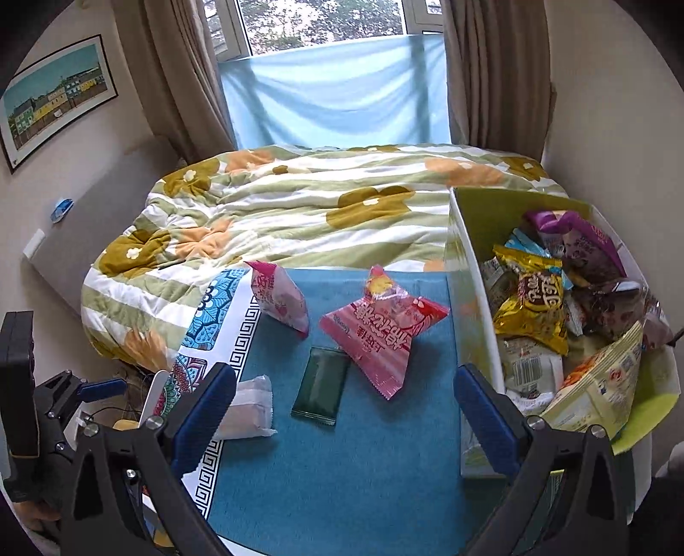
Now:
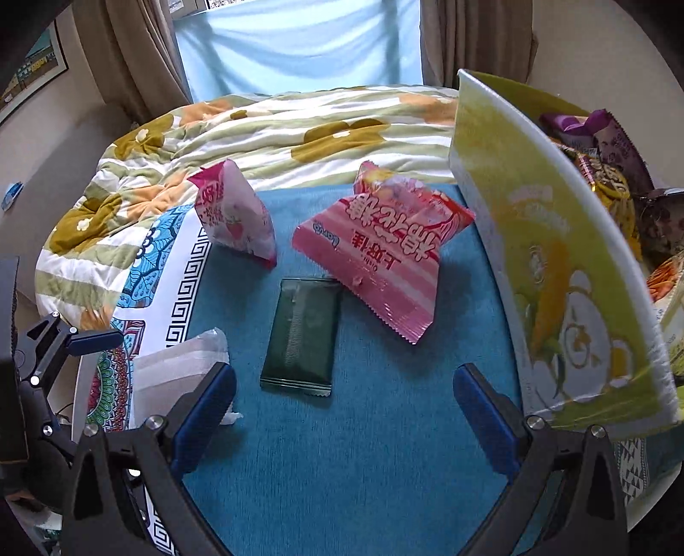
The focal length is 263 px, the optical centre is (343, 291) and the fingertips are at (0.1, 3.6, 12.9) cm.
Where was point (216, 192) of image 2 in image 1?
[268, 281]
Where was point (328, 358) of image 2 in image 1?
[337, 401]
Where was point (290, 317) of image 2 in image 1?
[315, 374]
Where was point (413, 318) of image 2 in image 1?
[390, 383]
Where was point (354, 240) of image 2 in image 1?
[358, 331]
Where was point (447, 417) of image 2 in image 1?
[406, 448]
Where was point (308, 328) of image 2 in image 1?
[325, 382]
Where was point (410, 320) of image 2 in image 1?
[387, 384]
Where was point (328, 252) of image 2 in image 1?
[341, 336]
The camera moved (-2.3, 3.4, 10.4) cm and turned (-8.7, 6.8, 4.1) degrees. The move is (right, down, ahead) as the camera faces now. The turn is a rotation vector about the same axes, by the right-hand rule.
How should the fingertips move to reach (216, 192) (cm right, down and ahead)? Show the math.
Same point in image 1: (268, 281)
Lens distortion: too large to triangulate
Estimated depth: about 19.0 cm
Right of the camera: about -10.7 cm
Down from the camera: about -8.4 cm
Offset = (right, down, depth) - fingertips = (-10.7, -8.4, 19.0) - (0.1, 3.6, 12.9) = (-10.8, -12.0, 6.1) cm
Would closing now pinch that exact spot? no
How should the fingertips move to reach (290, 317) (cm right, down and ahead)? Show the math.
Same point in image 1: (315, 374)
Lens distortion: too large to triangulate
Estimated depth: about 19.2 cm
Right of the camera = (x - centre x) * depth / focal length = (290 - 343) * 19.2 / 263 = -3.9 cm
Down from the camera = (y - centre y) * depth / focal length = (317 - 291) * 19.2 / 263 = 1.9 cm
Offset = (right, down, depth) - fingertips = (-3.9, 1.9, 19.2) - (0.1, 3.6, 12.9) = (-4.0, -1.7, 6.3) cm
Would closing now pinch that exact spot? no
